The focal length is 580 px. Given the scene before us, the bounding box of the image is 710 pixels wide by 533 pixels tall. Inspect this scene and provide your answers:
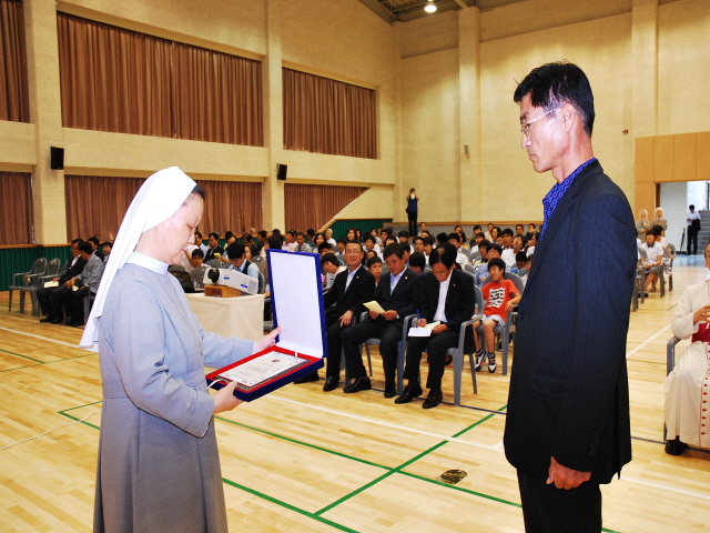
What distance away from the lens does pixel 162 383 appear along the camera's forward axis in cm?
167

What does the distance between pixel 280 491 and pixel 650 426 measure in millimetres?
2910

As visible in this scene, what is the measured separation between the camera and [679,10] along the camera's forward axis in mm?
16047

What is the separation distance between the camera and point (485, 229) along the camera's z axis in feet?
64.5

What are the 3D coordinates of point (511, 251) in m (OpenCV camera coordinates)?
(2.84, -0.27, 10.46)

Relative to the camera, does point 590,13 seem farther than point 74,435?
Yes

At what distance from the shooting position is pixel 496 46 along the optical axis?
62.6 ft

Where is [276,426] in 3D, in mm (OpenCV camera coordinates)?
(-637, 1305, 4715)

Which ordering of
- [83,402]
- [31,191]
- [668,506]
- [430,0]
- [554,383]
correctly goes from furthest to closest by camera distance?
[430,0], [31,191], [83,402], [668,506], [554,383]

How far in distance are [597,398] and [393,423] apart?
11.0 ft

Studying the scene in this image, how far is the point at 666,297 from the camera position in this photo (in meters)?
11.0

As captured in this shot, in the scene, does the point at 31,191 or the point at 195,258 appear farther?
the point at 31,191

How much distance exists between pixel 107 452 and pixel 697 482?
11.2ft

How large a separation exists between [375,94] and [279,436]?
59.9ft

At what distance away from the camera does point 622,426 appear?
1.74 metres

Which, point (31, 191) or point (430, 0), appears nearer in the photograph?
point (31, 191)

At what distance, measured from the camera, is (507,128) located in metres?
19.1

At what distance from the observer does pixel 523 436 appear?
1743mm

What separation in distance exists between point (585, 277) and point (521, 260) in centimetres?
625

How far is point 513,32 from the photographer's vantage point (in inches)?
740

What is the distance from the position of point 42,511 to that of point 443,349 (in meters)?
3.27

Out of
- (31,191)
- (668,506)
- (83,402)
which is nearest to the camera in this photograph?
(668,506)

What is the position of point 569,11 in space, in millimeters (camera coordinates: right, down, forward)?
(6591, -7818, 17781)
